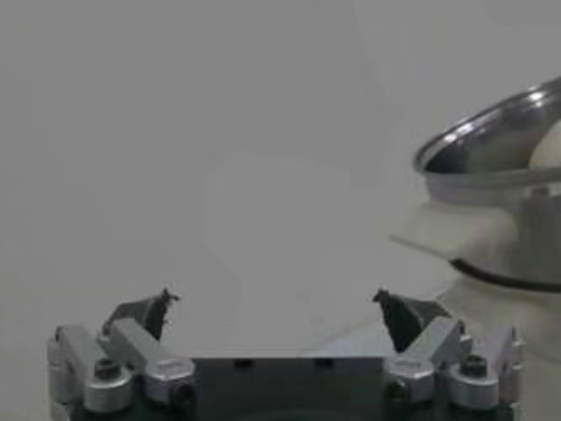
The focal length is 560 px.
The spot at (267, 103) — depth? Answer in metres. Return JSON. -> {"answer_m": 0.627}
Give the depth of the spot at (344, 95) relative to the camera. Answer in metres. Return JSON. -> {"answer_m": 0.643}
how far away is the spot at (267, 103) from the spot at (551, 341)
Answer in metres. Return JSON. -> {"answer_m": 0.396}
Compare the depth of the spot at (268, 73) and the spot at (551, 341). Which is farther? Return JSON. -> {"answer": "spot at (268, 73)"}
Please tell me the depth of the spot at (351, 101) as seen from the camera. Answer in metres. Return JSON. -> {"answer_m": 0.647}
Depth to the spot at (191, 9), please. Answer in metres. Return JSON. -> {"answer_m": 0.588}
Depth reading at the spot at (118, 167)? Answer in metres. Return JSON. -> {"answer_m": 0.605}
